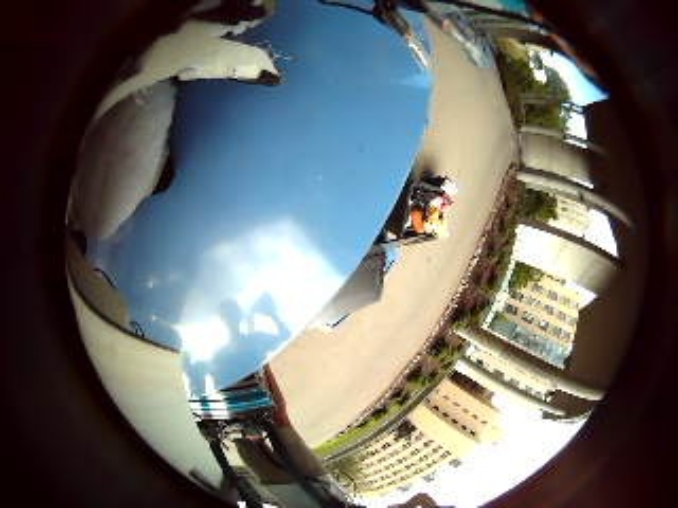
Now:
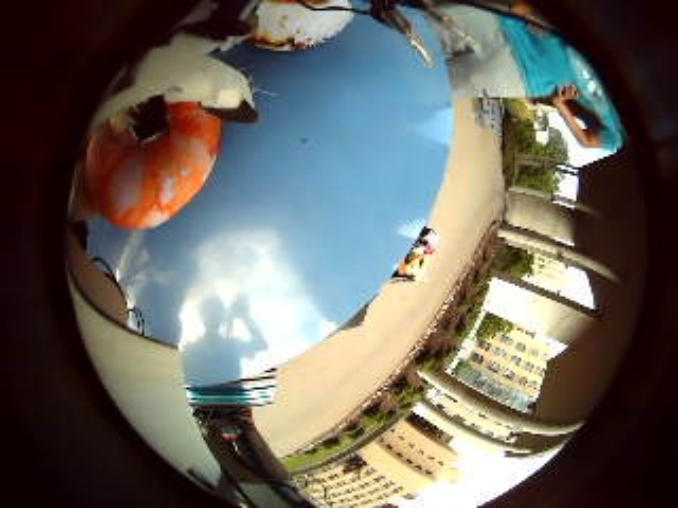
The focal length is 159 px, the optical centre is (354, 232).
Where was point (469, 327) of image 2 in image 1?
[501, 278]
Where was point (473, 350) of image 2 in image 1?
[507, 302]
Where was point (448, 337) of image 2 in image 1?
[480, 291]
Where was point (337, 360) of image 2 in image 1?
[370, 333]
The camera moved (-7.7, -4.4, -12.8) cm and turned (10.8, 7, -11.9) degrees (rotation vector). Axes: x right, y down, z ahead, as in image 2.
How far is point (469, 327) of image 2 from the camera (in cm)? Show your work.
Same point in image 1: (501, 278)
Lens distortion: too large to triangulate
Depth by eye ≈ 389.5 cm
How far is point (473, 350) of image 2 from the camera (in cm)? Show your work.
Same point in image 1: (507, 302)
Lens distortion: too large to triangulate
Depth by eye ≈ 348.7 cm
